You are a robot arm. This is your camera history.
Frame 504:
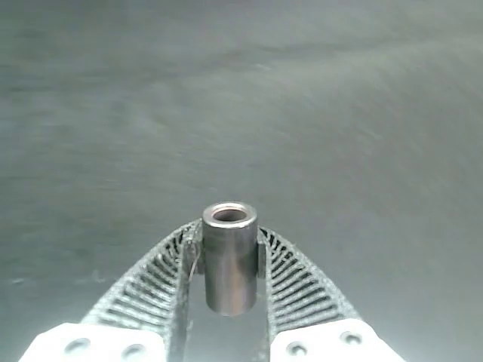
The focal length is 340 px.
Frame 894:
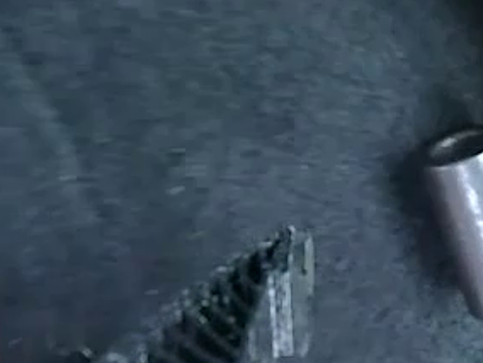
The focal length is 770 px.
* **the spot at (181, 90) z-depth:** 0.157 meters
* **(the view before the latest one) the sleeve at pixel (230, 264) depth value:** 0.118 meters
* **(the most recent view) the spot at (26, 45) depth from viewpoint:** 0.152 meters
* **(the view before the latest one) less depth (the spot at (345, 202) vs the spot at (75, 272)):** the spot at (75, 272)
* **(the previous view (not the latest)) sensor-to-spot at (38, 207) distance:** 0.186 meters
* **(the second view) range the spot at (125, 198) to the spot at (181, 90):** 0.024 meters
